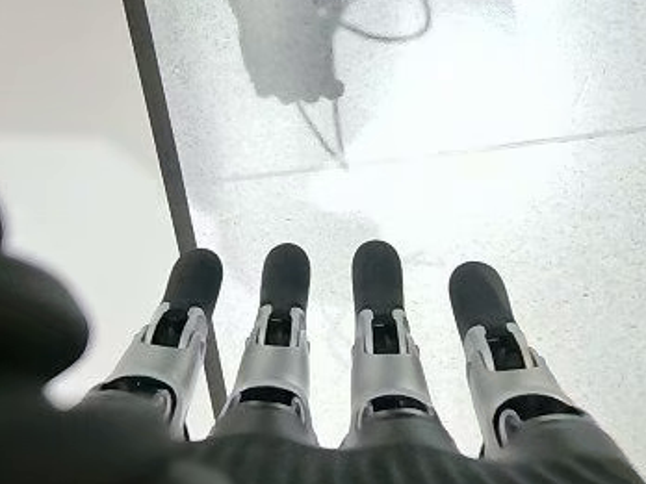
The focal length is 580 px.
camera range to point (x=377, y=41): 53 centimeters
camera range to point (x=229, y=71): 55 centimeters
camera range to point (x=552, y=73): 53 centimeters
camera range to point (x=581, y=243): 56 centimeters
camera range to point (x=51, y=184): 34 centimeters
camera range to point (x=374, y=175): 56 centimeters
